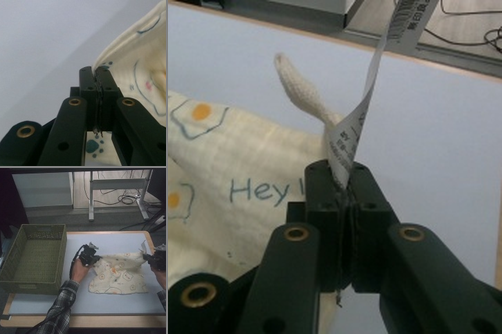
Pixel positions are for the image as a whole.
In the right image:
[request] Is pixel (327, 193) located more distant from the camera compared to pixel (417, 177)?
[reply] no
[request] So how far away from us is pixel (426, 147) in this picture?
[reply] 0.269 m
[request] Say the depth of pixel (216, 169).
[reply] 0.171 m
